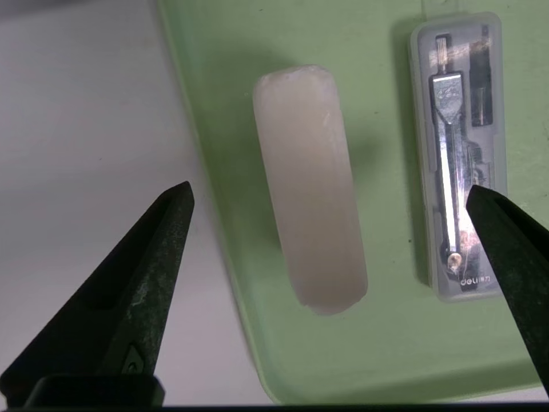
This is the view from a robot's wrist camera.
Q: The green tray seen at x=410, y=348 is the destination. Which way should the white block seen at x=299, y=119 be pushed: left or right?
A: right
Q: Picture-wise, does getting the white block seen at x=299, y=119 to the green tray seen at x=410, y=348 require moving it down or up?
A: down
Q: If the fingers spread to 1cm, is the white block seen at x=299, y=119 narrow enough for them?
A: No.
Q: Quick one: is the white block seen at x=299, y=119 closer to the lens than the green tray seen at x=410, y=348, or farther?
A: closer
